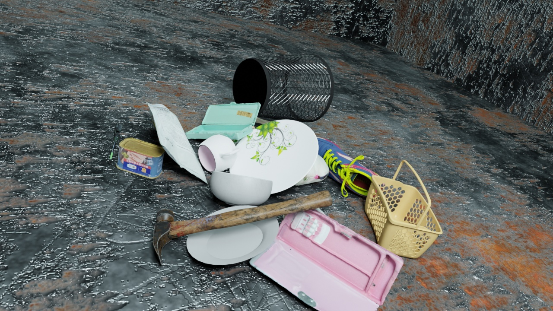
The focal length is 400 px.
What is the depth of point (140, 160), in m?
0.859
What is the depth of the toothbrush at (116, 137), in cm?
95.3
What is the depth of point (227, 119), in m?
1.038
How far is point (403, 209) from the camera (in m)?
0.837
